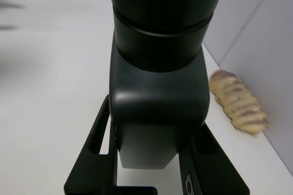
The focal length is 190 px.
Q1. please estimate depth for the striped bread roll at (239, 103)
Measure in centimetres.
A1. 37.5 centimetres.

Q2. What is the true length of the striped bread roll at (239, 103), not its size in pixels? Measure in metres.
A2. Around 0.162 metres long.

